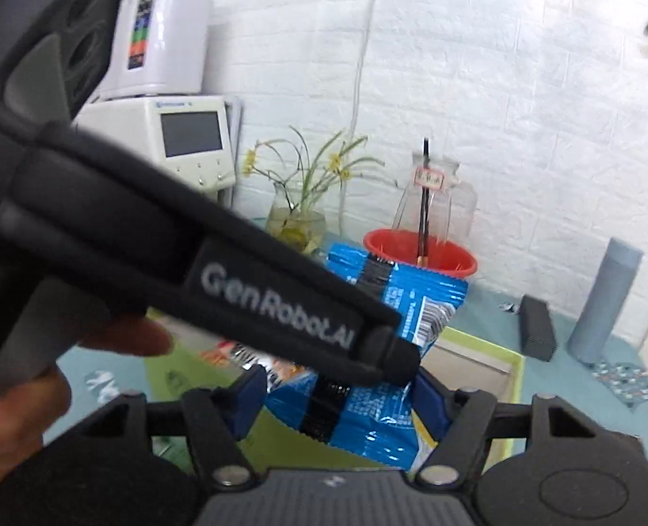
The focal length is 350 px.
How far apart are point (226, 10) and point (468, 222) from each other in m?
0.787

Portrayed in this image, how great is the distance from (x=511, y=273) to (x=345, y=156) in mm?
385

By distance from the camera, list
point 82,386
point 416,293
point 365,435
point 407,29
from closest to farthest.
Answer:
1. point 365,435
2. point 416,293
3. point 82,386
4. point 407,29

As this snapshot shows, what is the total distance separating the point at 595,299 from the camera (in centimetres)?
40.4

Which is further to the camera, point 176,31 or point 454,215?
point 176,31

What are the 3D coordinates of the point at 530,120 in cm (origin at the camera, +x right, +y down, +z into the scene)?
(34.2, -24.5, 49.2)

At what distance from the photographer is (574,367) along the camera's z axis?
40.2 centimetres

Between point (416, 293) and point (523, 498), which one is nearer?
point (523, 498)

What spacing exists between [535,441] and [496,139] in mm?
588

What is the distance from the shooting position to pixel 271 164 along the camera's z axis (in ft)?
2.558

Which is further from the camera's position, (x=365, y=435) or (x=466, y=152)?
(x=466, y=152)

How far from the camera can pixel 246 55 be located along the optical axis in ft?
2.423

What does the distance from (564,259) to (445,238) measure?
23.2 cm

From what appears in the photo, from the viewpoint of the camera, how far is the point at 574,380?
0.375m

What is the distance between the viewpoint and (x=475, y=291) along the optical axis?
23.21 inches

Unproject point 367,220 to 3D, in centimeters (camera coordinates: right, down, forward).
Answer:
(8.5, -8.4, 70.4)

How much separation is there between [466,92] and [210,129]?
1.793ft

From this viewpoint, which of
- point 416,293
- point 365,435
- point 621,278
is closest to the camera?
point 365,435

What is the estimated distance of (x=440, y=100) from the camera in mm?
561

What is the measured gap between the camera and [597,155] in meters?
0.447

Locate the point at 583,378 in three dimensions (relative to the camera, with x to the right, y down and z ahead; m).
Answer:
(0.358, 0.156, 0.378)

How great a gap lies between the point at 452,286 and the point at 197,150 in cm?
71.3

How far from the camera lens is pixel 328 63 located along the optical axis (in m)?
0.647
